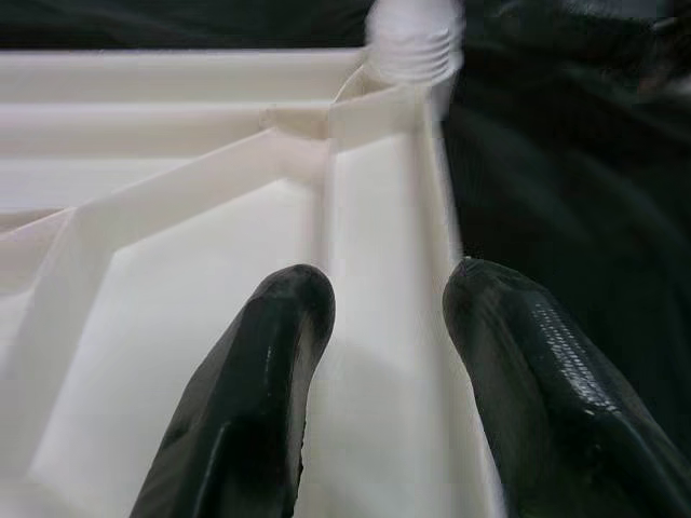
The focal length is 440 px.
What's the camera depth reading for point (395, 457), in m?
Depth: 0.122m.
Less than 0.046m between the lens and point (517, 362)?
No.
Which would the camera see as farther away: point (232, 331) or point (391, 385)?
Point (391, 385) is further.
